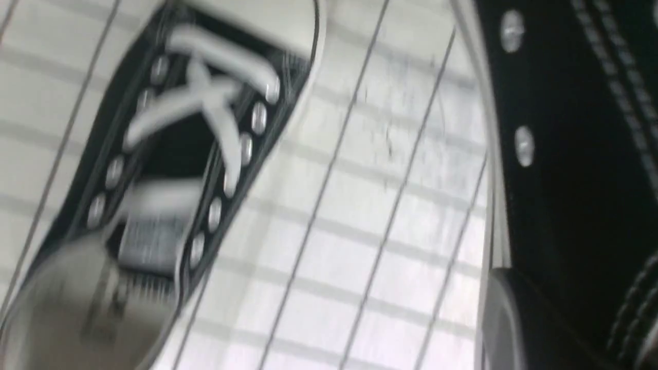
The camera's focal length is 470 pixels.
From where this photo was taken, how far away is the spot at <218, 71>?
0.212 m
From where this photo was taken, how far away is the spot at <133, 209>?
0.191 m
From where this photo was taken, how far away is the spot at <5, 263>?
0.252 m
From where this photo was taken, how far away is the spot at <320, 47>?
0.285 m
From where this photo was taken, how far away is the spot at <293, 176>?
0.283 m
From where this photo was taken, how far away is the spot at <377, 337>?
0.296 m
